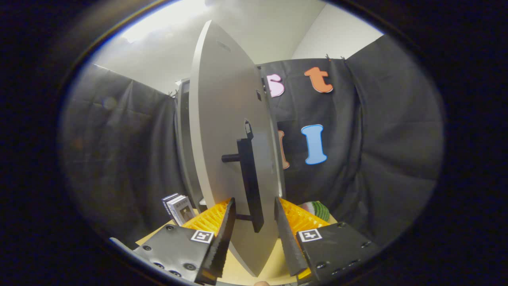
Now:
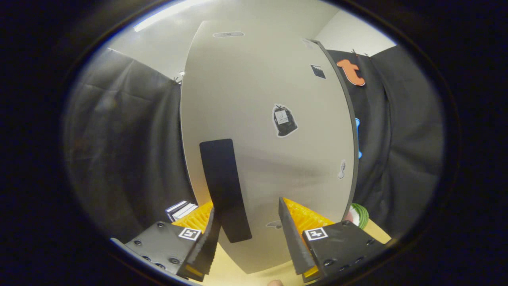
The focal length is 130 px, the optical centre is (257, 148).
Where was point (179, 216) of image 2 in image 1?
[172, 204]
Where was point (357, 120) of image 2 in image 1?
[320, 126]
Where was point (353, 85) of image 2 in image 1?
[319, 93]
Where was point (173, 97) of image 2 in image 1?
[169, 110]
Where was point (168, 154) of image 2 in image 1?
[165, 159]
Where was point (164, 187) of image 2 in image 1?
[162, 185]
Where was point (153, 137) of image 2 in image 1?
[153, 145]
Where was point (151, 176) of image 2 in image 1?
[152, 176]
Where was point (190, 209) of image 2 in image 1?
[180, 200]
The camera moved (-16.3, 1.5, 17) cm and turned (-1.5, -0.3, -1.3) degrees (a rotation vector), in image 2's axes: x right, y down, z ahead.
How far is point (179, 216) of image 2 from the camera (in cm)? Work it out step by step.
Match in image 1: (172, 204)
Lens distortion: too large to triangulate
Estimated depth ≈ 38.9 cm
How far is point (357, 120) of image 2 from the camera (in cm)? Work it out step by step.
Match in image 1: (320, 126)
Lens distortion: too large to triangulate
Estimated depth ≈ 56.3 cm
